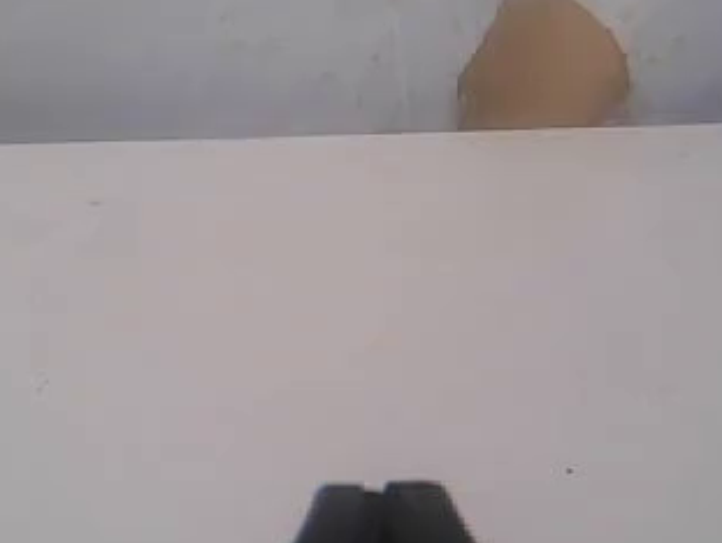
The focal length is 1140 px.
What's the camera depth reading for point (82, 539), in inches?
15.9 inches

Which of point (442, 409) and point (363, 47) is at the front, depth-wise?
point (442, 409)

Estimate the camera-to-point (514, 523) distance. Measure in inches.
15.9 inches

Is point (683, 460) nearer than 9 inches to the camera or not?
no

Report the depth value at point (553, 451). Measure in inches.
17.2 inches

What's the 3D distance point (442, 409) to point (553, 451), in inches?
1.9 inches

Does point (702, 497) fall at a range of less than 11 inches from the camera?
no

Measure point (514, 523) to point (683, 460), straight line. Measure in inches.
2.9 inches

